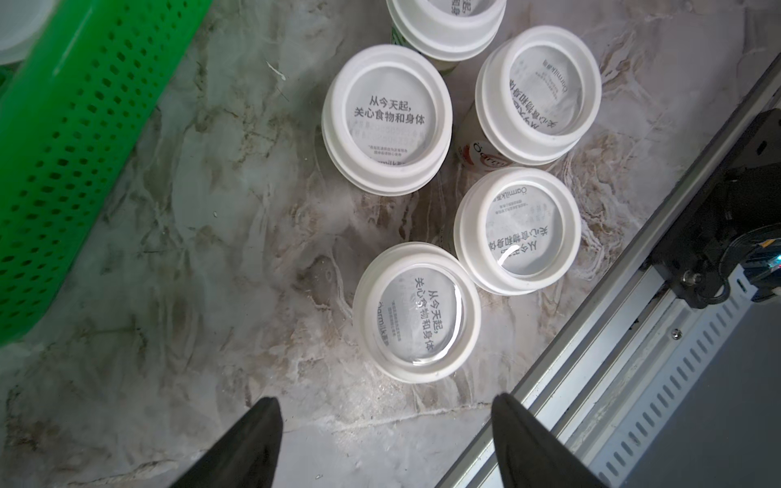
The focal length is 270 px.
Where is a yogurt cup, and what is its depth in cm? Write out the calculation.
Location: (386, 109)
Edge pixels: (325, 99), (450, 141)
Apparent size = sqrt((450 - 325)^2 + (141 - 99)^2) = 132 px
Actual size ≈ 6.8 cm
Distance from the camera = focal length * actual size / apparent size = 270 * 6.8 / 132 = 13.9 cm
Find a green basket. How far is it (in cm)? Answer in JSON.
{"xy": [79, 97], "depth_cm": 13.3}
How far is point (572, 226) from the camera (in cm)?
16.0
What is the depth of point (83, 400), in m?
0.186
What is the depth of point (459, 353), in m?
0.147
